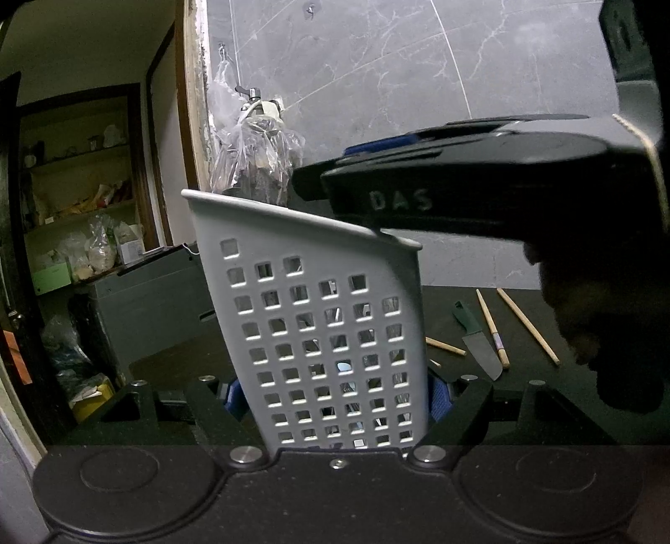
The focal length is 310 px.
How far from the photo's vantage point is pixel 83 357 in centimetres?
114.4

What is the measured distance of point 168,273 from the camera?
40.16 inches

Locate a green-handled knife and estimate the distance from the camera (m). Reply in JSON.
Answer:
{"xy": [482, 352], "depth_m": 0.287}

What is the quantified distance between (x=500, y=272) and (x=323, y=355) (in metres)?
0.44

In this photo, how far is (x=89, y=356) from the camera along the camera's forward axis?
1.18 metres

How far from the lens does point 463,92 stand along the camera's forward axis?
0.40 m

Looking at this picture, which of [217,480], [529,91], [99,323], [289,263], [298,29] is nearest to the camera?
[217,480]

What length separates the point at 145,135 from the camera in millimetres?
1491

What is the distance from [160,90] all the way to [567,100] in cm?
185.6

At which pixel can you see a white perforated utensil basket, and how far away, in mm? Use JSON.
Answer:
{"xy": [327, 335], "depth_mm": 104}

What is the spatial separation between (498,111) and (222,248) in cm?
46.4

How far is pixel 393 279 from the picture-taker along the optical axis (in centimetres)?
10.2

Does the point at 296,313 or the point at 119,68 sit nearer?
the point at 296,313

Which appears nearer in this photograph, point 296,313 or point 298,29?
point 296,313

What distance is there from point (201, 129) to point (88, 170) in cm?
134.2

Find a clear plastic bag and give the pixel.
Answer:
(256,155)

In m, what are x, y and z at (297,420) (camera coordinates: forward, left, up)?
(0.110, 0.016, -0.049)

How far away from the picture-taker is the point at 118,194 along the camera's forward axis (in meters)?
1.50

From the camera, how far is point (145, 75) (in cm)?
137.4

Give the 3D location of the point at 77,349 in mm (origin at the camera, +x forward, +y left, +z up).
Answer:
(1142, 1331, -301)
